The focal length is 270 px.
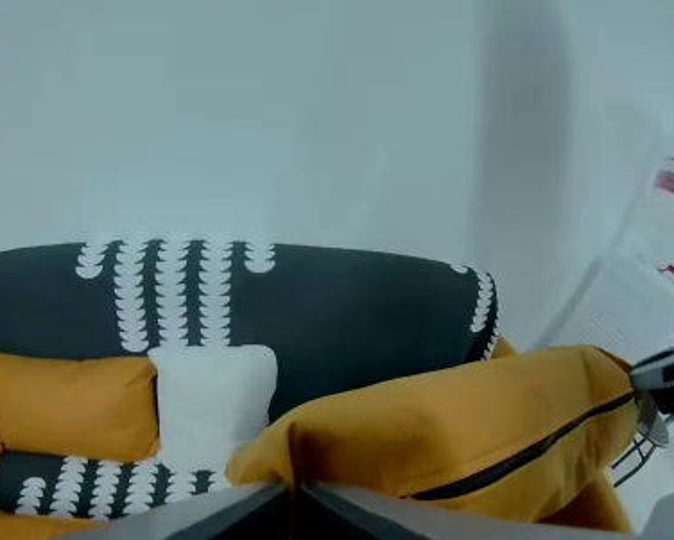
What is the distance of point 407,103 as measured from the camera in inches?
16.54

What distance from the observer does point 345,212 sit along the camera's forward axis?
0.47 m

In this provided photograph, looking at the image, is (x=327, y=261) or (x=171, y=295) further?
(x=327, y=261)

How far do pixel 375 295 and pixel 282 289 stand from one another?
16.5 centimetres

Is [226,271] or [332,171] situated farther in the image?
[332,171]

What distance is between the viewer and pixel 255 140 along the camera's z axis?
15.09 inches

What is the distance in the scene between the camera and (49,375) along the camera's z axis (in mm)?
253

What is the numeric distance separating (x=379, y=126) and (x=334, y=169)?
9.7cm

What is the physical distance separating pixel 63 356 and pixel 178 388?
0.22m

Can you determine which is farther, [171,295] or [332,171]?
[332,171]

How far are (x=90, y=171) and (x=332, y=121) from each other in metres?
0.36

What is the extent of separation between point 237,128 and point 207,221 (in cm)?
14.7

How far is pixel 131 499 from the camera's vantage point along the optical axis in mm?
228

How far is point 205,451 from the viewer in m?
0.32

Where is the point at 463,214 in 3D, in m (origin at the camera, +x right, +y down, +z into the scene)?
(0.247, -0.115, 0.539)

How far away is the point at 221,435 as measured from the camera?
1.090 feet

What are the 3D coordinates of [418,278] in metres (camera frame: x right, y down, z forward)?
(0.152, 0.013, 0.514)

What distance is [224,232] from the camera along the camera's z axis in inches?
16.63

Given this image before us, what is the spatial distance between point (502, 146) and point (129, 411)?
789 millimetres

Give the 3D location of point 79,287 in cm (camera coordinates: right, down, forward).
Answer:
(-38.5, 0.3, 30.6)

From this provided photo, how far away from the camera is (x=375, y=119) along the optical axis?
419 millimetres
